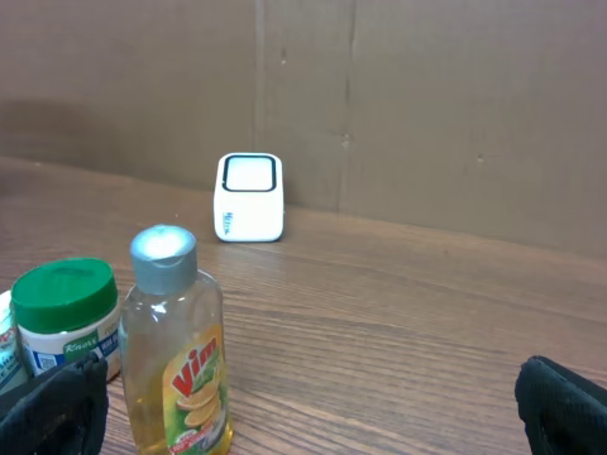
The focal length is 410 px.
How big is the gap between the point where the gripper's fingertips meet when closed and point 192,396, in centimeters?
16.5

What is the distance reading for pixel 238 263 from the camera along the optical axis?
50.5 centimetres

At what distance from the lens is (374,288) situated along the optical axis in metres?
0.463

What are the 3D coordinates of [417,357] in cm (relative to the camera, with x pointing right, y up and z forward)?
(10.3, -11.7, 36.4)

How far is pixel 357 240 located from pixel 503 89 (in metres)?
0.271

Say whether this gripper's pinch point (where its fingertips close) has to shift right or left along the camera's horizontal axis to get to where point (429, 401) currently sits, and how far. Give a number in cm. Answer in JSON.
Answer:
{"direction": "right", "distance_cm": 9.5}

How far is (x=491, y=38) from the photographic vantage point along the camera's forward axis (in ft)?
1.600

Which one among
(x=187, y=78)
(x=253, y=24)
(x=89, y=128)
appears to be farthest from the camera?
(x=89, y=128)

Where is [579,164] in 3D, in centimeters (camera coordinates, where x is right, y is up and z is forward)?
(35.4, 8.0, 50.4)

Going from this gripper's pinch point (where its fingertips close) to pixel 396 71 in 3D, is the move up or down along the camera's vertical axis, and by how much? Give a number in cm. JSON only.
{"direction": "up", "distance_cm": 24.4}

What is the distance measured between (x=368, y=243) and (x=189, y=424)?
0.372 m

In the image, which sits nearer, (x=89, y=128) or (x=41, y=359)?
(x=41, y=359)

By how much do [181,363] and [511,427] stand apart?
24.5 centimetres

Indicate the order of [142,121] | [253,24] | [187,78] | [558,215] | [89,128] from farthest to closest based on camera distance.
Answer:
[89,128] > [142,121] > [187,78] > [253,24] > [558,215]

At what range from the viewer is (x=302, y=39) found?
1.879ft

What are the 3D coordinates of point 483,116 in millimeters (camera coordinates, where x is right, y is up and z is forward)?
(237, 145, 524)

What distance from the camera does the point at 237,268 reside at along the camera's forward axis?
1.617ft

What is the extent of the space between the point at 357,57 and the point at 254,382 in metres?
0.435

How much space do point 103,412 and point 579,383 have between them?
0.103m

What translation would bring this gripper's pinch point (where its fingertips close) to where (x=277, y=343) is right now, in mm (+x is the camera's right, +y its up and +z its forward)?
(-28, -71, 282)

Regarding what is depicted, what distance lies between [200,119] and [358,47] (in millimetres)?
288

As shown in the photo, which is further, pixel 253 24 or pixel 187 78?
pixel 187 78

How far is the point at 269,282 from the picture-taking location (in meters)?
0.469

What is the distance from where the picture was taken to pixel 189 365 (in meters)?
0.224

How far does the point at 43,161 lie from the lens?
0.865m

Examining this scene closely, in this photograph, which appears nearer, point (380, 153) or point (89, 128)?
point (380, 153)

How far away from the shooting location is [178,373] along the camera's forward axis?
223mm
